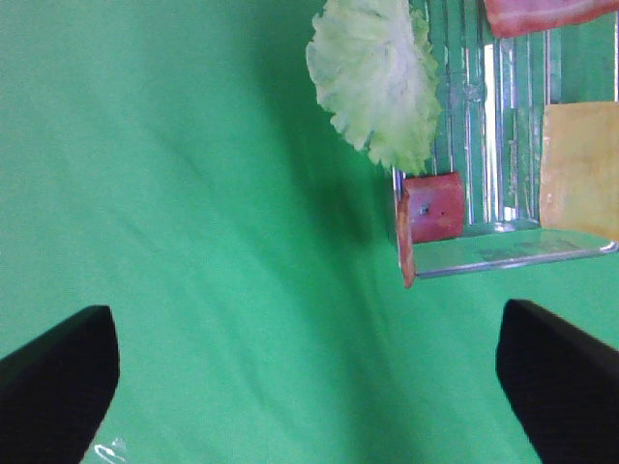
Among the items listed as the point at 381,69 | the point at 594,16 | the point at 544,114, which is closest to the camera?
the point at 381,69

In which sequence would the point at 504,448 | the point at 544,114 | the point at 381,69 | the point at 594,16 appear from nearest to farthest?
the point at 381,69
the point at 594,16
the point at 544,114
the point at 504,448

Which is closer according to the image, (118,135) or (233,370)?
(118,135)

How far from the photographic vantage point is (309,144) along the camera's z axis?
0.298 meters

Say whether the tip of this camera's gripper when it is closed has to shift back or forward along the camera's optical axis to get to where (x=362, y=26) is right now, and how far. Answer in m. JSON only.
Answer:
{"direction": "forward", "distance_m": 0.109}

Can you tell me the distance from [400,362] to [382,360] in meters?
0.013

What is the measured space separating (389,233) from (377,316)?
0.058m

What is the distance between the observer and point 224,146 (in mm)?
293

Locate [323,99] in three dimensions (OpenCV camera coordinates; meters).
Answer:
(0.008, -0.054, 0.231)

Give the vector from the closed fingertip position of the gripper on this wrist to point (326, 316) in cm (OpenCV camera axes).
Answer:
(1.3, 3.9, 19.9)

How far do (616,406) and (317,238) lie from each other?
0.766 ft

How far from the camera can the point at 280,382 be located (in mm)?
324

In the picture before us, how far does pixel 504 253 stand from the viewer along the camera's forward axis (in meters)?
0.286

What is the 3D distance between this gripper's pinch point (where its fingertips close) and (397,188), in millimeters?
152

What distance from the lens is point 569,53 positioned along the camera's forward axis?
0.303 meters

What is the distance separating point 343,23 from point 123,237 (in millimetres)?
182

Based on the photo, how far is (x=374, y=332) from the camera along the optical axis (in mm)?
325

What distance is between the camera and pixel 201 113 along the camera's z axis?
0.289 metres

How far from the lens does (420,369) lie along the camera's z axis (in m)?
0.334

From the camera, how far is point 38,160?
0.283 meters

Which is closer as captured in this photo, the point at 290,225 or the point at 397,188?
the point at 397,188

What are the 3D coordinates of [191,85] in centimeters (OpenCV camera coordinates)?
(-6.9, -7.5, 28.5)

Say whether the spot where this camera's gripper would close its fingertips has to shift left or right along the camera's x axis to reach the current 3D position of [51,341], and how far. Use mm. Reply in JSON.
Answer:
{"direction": "left", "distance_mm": 51}

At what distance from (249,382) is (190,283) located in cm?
7.9

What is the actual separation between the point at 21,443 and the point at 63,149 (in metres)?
0.235

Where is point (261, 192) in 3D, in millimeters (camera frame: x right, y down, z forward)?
(-29, -11, 300)
